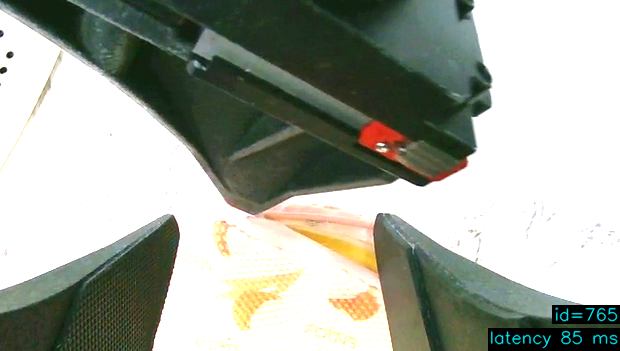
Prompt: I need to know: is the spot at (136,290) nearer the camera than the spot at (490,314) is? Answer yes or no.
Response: No.

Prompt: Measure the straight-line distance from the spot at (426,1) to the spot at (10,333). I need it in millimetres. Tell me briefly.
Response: Around 79 millimeters, point to point.

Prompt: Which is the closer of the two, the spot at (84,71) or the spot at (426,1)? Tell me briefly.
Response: It's the spot at (426,1).

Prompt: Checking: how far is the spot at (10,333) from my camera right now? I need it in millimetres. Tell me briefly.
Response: Depth: 59 millimeters.

